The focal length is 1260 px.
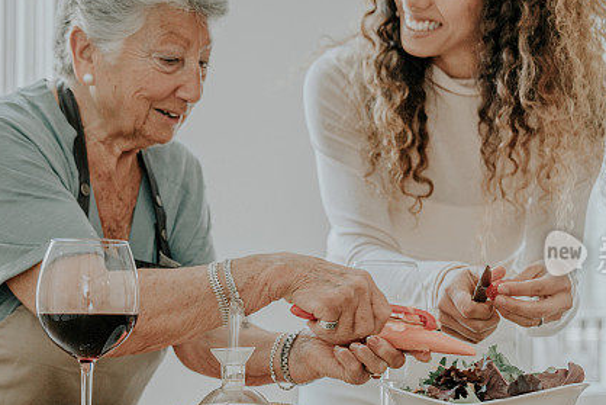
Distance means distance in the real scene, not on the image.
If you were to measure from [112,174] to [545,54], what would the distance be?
0.95 m

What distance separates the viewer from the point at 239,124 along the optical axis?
12.3 ft

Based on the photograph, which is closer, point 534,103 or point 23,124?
point 23,124

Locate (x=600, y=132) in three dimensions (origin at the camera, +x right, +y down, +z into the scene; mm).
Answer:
(596, -139, 2528)

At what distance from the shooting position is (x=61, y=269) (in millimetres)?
1268

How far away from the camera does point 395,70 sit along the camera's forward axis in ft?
8.05

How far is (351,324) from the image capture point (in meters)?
1.55

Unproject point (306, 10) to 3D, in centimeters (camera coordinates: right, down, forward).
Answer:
(1, -59, 390)

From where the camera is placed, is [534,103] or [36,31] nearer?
[534,103]

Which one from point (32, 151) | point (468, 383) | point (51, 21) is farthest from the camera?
point (51, 21)

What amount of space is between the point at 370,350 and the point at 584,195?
39.2 inches

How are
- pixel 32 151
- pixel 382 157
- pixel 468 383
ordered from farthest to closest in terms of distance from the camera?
1. pixel 382 157
2. pixel 32 151
3. pixel 468 383

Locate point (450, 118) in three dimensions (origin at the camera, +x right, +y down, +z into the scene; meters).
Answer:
(0.29, -0.16, 2.48)

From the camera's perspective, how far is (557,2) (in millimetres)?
2438

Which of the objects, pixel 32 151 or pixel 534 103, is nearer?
pixel 32 151

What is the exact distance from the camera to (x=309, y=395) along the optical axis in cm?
241

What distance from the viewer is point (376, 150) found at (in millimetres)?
2373

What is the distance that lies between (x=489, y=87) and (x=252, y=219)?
140cm

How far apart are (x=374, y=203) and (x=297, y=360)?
0.66 m

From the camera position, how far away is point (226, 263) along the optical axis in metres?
1.66

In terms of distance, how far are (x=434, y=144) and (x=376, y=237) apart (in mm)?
246

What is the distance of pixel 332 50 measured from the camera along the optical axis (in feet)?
8.68

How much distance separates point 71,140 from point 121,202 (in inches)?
5.7
